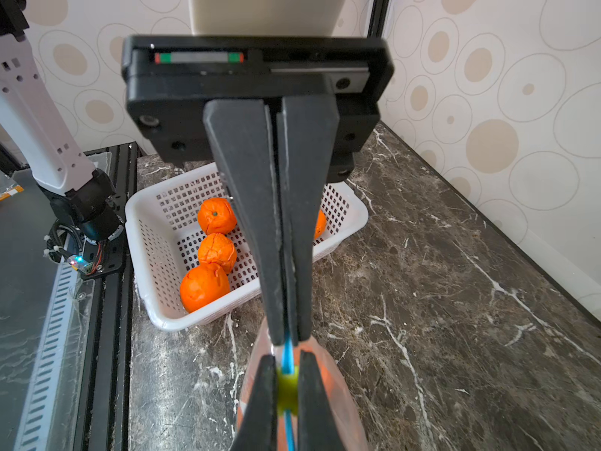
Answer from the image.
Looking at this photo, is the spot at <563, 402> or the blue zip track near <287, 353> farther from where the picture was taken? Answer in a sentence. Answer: When the spot at <563, 402> and the blue zip track near <287, 353> are compared by camera distance, the farther is the spot at <563, 402>.
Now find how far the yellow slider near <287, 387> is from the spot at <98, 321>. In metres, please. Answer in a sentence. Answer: distance from the spot at <98, 321> to the yellow slider near <287, 387> is roughly 0.468 m
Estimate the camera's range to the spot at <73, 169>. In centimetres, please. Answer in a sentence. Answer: The distance between the lens and the spot at <73, 169> is 36.4 cm.
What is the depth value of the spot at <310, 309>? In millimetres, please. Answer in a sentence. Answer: In this image, the depth of the spot at <310, 309> is roughly 90 mm.
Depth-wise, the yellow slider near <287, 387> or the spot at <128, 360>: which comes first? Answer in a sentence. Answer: Depth-wise, of the yellow slider near <287, 387> and the spot at <128, 360>, the nearer is the yellow slider near <287, 387>.
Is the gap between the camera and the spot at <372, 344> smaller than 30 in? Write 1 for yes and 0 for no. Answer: 1
